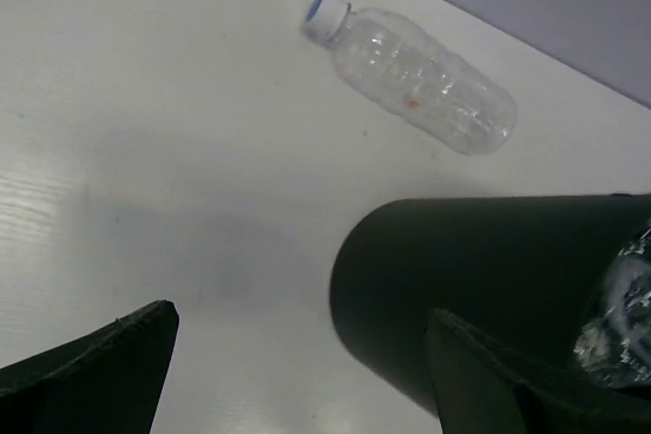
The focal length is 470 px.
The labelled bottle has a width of 7.0 centimetres.
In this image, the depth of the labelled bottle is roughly 38.0 centimetres.
